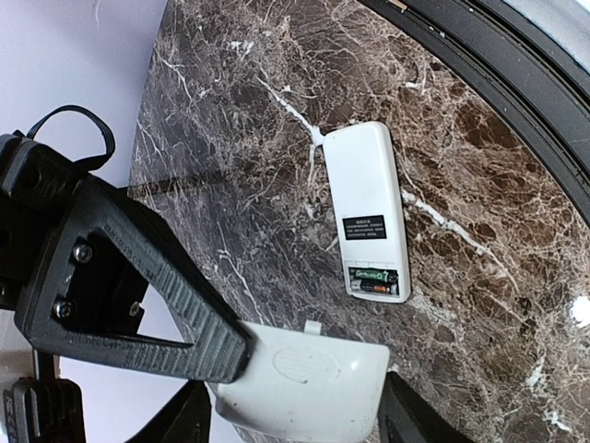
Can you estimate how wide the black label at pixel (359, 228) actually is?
approximately 0.016 meters
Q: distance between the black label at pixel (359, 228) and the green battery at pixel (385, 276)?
approximately 0.040 meters
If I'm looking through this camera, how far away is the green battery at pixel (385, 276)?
approximately 0.222 meters
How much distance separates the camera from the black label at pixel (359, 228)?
approximately 0.227 meters
